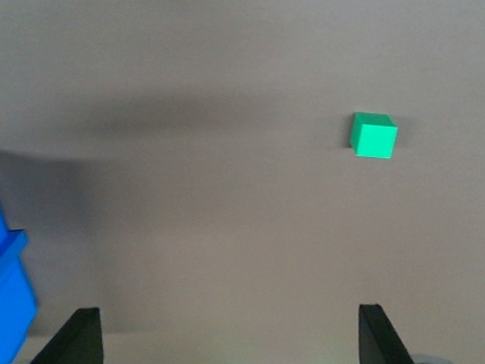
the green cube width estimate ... 4.3 cm
